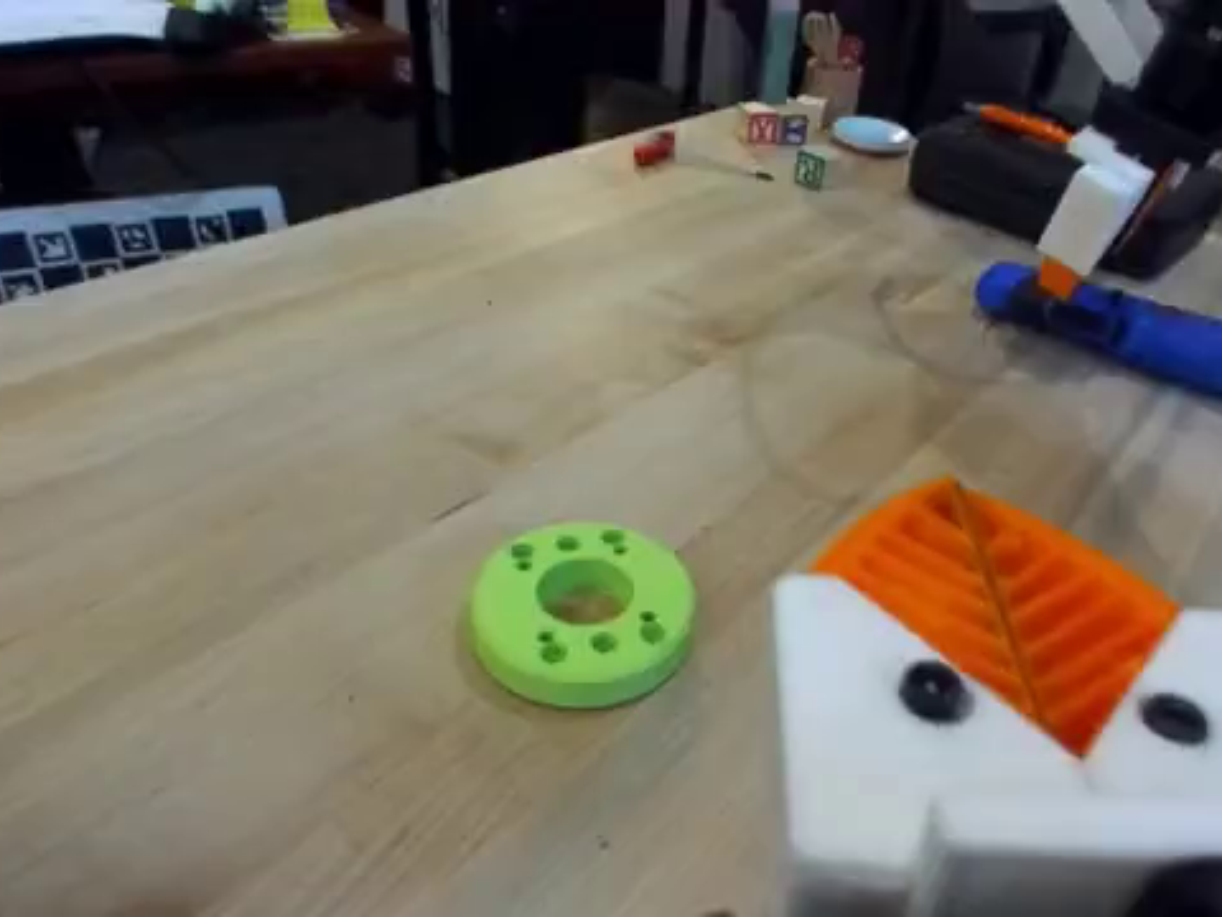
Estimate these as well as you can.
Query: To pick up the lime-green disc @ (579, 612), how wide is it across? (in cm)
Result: Just about 8.8 centimeters.
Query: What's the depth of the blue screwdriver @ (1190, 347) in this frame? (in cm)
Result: It's roughly 58.6 centimeters from the lens.
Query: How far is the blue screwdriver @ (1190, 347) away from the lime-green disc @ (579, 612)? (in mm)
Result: roughly 430 millimeters
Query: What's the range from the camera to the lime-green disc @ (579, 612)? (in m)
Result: I'd say 0.381 meters.
